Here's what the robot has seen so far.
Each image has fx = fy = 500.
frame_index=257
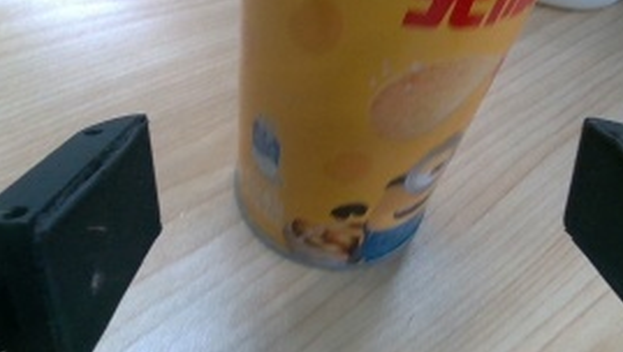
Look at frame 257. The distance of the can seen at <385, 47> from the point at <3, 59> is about 17.1 cm.
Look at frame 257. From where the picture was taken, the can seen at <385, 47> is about 9.2 cm away.
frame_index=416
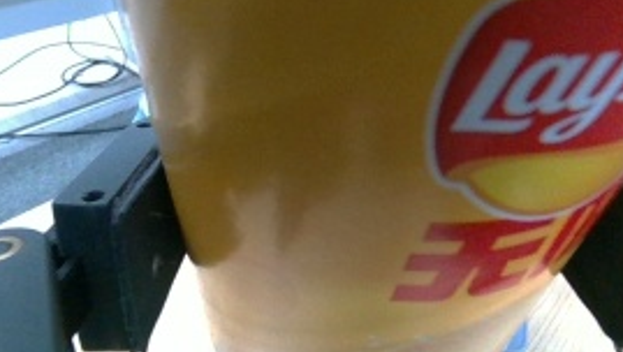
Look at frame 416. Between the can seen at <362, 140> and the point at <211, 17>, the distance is 1.9 cm.
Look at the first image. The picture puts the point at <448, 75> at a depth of 9.8 cm.
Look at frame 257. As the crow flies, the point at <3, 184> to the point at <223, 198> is 7.0 cm.
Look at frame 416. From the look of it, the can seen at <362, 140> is 5.0 cm from the camera.
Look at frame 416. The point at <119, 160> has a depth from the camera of 8.4 cm.
